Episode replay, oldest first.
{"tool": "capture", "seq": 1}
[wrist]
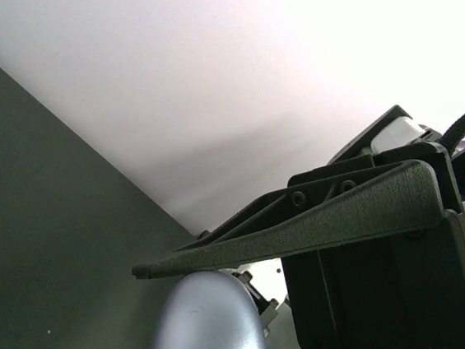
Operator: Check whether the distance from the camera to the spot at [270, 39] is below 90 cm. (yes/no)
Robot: Yes.
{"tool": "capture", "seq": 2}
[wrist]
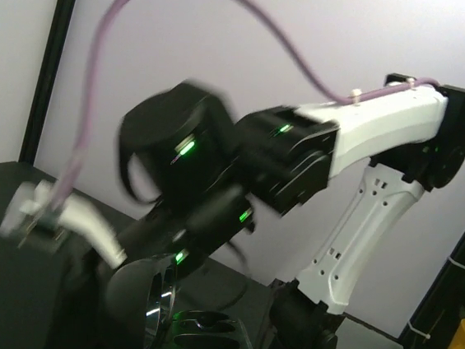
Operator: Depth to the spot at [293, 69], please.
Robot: ~74.4 cm.
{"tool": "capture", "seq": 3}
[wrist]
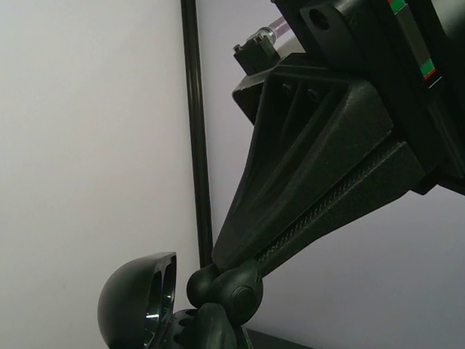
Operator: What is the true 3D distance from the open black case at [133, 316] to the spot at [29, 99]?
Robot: ~59.3 cm.
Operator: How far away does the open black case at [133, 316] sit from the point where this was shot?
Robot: ~9.3 cm.
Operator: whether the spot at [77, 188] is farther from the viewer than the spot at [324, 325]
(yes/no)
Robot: No.
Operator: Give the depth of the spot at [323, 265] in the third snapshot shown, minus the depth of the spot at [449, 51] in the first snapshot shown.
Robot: 13.5 cm.
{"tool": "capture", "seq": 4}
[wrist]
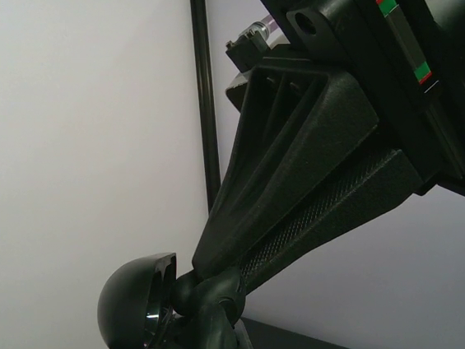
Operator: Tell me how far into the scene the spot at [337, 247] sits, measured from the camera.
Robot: ~75.0 cm.
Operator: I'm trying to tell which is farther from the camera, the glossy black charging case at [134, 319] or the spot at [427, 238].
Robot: The spot at [427, 238].
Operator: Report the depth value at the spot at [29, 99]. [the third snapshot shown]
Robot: ~56.9 cm.
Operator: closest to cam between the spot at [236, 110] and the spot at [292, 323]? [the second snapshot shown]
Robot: The spot at [292, 323].
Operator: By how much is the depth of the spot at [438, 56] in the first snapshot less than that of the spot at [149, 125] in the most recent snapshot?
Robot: 13.8 cm.
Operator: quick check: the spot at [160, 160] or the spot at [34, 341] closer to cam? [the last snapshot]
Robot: The spot at [34, 341].
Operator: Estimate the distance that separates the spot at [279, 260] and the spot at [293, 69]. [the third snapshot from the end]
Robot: ~41.3 cm.
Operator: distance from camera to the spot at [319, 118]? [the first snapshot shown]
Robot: ~68.3 cm.
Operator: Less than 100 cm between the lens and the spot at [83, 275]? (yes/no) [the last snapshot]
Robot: Yes.
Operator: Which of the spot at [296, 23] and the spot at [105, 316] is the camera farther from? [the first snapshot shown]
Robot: The spot at [296, 23].
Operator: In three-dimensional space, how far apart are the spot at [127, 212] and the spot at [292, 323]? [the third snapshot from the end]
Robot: ~53.0 cm.
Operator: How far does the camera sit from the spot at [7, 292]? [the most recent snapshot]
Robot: ~54.3 cm.
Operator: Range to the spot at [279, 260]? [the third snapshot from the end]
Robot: ~81.3 cm.
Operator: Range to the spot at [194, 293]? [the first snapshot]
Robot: ~9.6 cm.
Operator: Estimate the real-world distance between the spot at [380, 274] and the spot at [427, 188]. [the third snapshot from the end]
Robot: ~38.1 cm.
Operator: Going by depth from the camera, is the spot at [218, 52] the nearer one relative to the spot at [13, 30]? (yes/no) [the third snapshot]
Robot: No.
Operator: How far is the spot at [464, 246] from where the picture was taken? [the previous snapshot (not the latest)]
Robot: ~60.9 cm.
